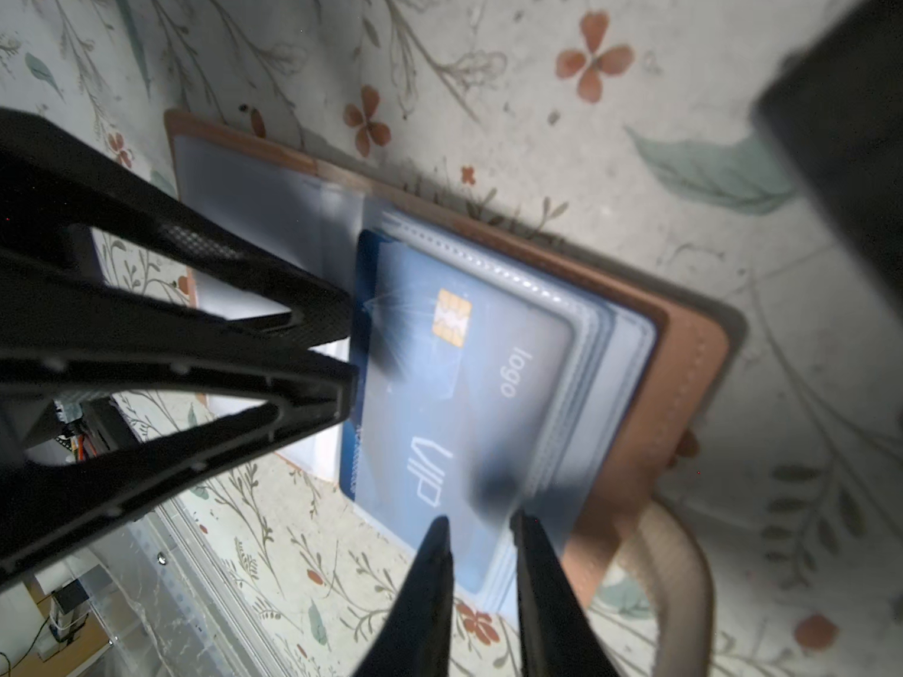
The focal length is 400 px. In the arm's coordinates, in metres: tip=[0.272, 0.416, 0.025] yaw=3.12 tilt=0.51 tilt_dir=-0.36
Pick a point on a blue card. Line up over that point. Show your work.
Blue card: pixel (430, 399)
Spot straight below the gripper: (499, 530)
Offset right in the image ≈ -0.020 m
Offset up in the image ≈ 0.030 m
Image right, in the arm's axes = (cos(yaw), sin(yaw)) = (cos(3.12), sin(3.12)) = (-1.000, 0.022)
Image up, in the arm's axes = (-sin(yaw), cos(yaw)) = (-0.022, -1.000)
Move = offset right × image right + offset up × image up = -0.020 × (-1.000, 0.022) + 0.030 × (-0.022, -1.000) = (0.019, -0.030) m
Target = tip + move = (0.272, 0.416) + (0.019, -0.030) = (0.291, 0.386) m
Distance to move = √(0.019² + (-0.030)²) = 0.036 m
Lined up to begin with (within 0.02 m)? 0.036 ≥ 0.02, so no
